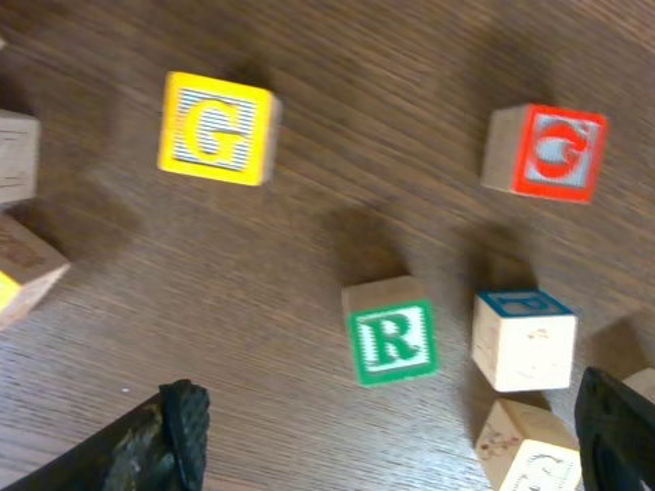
Which side of the yellow cube at <220, 127>, left or right in the camera view, faces away from the block at <2, 266>? Answer: right
To push the block at <2, 266> toward the blue-faced cube at <523, 322>, which side of the block at <2, 266> does my hand go on, right or left, from the camera's view? Answer: left
In the camera image, which way does the gripper travel when it goes straight from the blue-faced cube at <523, 322> over to the yellow cube at <220, 127>: right or left? Answer: left
In a y-up frame laid over the photo, is the y component of the offset vector from the yellow cube at <220, 127> toward the block at <2, 266> positive or negative? Answer: negative
